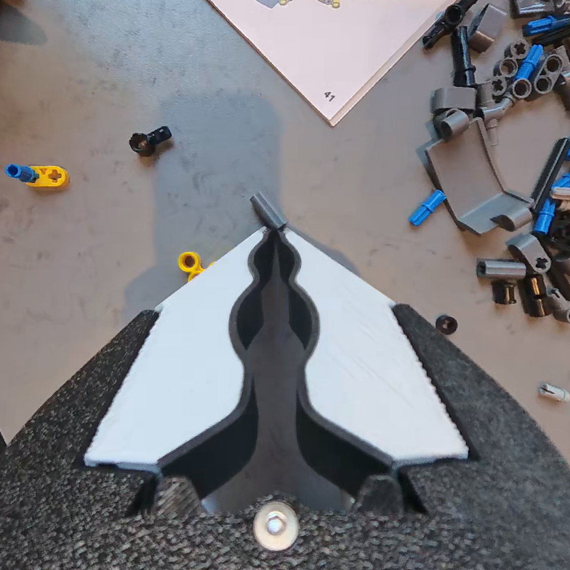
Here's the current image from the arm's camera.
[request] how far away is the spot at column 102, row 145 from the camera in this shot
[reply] About 14.9cm from the camera.
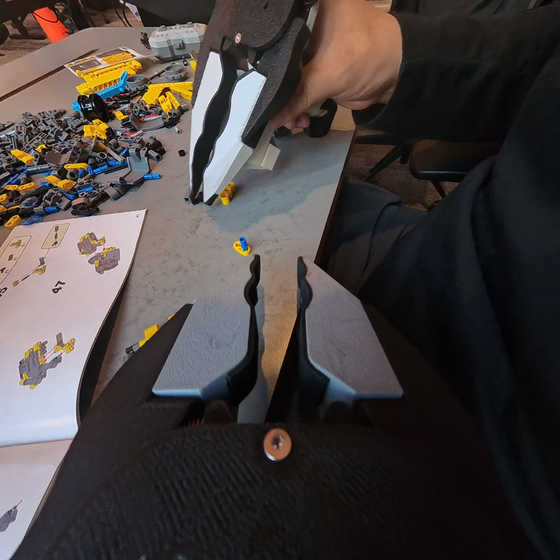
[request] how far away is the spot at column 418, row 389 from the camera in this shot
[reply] About 6.4cm from the camera.
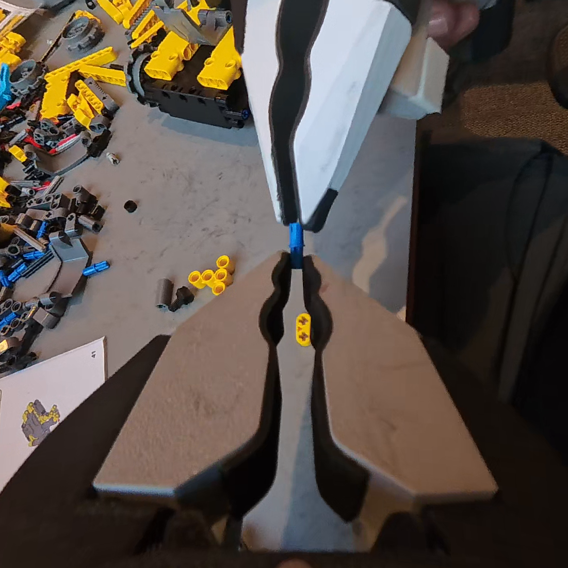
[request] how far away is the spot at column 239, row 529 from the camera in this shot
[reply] About 16.8cm from the camera.
